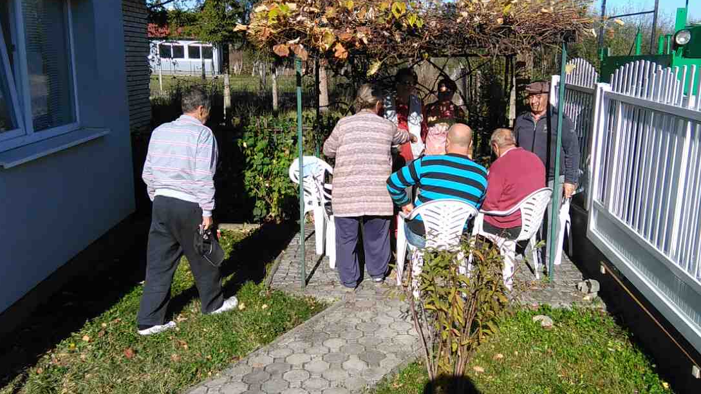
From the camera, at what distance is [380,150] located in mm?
5578

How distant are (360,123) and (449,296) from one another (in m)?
2.26

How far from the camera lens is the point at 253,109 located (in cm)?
1686

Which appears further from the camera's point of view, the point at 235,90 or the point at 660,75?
the point at 235,90

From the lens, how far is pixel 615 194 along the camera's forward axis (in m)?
5.98

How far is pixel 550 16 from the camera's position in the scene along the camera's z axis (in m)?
5.41

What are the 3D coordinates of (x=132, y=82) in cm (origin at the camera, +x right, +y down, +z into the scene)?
(-404, -213, 1252)

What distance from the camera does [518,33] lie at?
5.49 meters

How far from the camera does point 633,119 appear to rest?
555 cm

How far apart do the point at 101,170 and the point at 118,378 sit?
340cm

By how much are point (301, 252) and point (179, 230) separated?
1331 millimetres

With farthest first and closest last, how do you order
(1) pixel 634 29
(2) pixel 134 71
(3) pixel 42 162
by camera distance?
(1) pixel 634 29 > (2) pixel 134 71 > (3) pixel 42 162

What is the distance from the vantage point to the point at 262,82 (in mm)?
24812

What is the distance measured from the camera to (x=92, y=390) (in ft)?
14.3

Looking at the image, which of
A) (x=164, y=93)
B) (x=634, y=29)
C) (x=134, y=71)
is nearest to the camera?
(x=134, y=71)

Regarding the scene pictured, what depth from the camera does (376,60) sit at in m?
5.88

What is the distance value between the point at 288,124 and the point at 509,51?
139 inches

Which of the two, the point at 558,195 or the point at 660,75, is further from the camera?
the point at 558,195

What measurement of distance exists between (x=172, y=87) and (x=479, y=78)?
1364 cm

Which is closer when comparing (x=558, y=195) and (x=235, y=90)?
(x=558, y=195)

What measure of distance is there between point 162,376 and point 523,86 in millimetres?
6741

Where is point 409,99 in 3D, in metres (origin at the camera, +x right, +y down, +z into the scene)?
(0.58, -0.97, 6.65)

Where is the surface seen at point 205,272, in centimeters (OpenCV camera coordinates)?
(-115, 59, 531)
